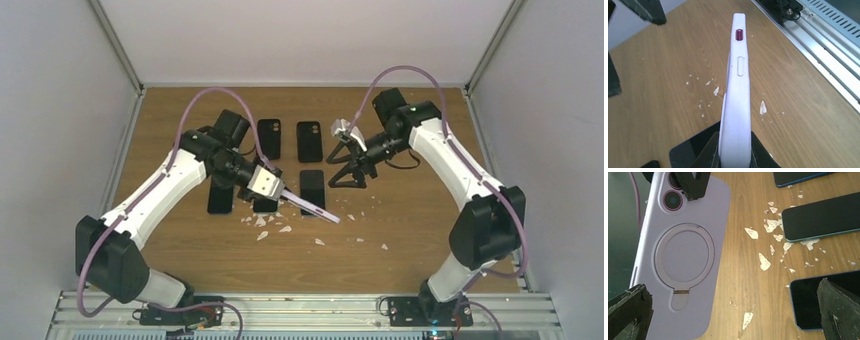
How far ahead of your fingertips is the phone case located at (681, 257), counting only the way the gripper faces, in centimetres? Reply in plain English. Around 6.0 centimeters to go.
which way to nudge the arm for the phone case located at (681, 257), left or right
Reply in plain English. From what I can see, left.
